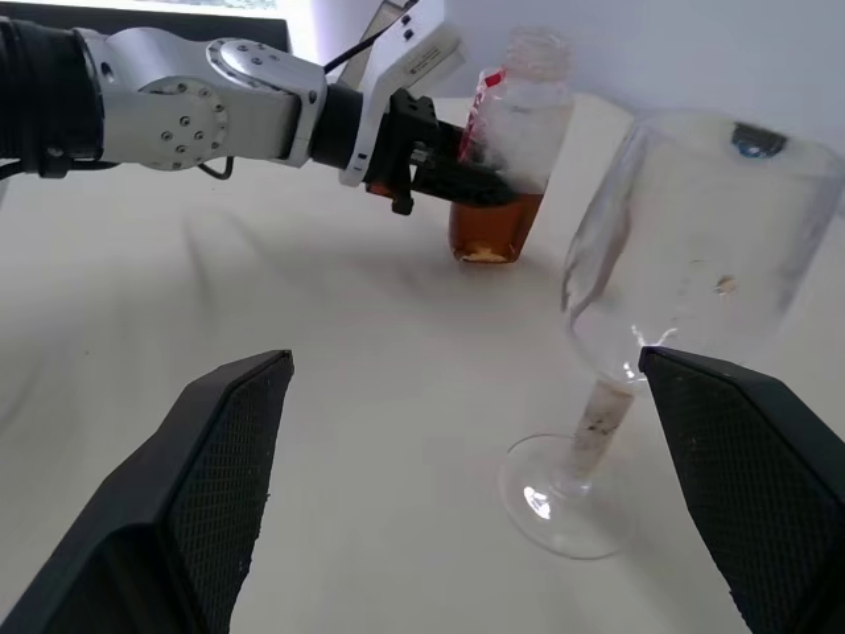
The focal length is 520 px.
I'm about to grab the amber drink located at (x=493, y=227). How wide is it?
0.061m
Quick one: depth of the amber drink located at (x=493, y=227)?
0.387m
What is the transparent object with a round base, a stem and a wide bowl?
A stemmed glass
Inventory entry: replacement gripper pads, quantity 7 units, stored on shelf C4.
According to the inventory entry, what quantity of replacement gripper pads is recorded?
The recorded quantity is 7 units.
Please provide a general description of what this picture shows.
A robotic arm grips a clear bottle partly filled with amber liquid on a white surface, while an empty stemmed glass stands nearby between the dark jaws of another gripper in the foreground.
